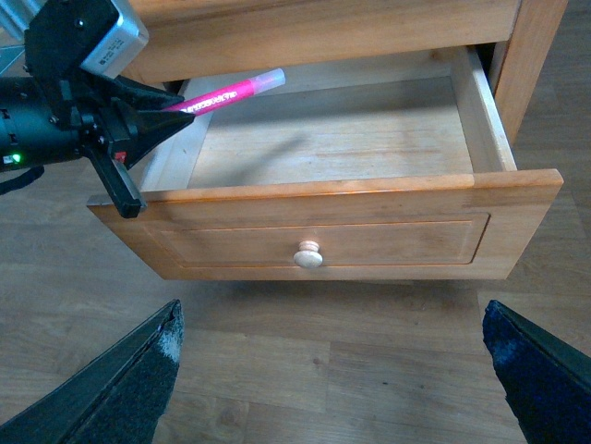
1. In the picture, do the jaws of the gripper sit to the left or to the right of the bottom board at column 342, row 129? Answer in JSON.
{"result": "left"}
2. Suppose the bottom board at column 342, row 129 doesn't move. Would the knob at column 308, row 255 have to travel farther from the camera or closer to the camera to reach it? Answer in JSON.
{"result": "farther"}
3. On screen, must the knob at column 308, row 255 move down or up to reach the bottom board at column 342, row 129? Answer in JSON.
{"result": "up"}
